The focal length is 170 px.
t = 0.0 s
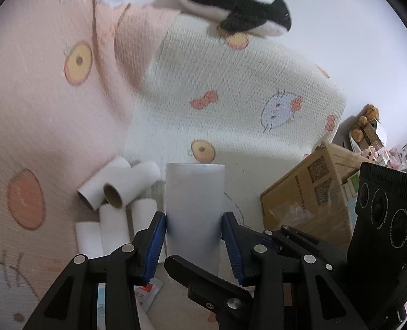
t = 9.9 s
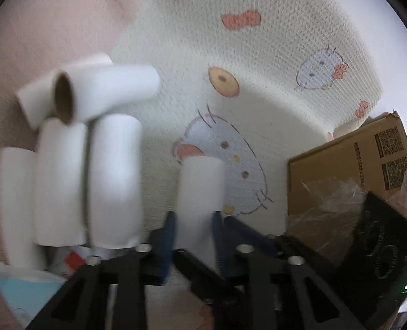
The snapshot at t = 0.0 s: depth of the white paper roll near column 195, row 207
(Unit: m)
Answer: Around 0.106 meters
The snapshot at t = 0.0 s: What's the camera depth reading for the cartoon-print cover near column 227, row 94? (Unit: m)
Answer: Around 0.335 meters
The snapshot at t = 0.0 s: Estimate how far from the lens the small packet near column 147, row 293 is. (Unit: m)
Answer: Around 0.212 meters
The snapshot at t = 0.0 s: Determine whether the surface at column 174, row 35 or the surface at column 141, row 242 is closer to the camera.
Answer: The surface at column 141, row 242
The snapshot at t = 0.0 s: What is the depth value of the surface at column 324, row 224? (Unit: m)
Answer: Around 0.180 meters
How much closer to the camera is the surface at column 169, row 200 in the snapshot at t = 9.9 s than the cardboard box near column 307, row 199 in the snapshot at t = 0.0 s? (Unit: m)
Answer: 0.055 meters
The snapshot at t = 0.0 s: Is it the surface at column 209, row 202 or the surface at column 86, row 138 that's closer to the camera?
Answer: The surface at column 209, row 202
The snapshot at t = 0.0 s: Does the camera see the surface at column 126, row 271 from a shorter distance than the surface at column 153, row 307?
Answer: Yes
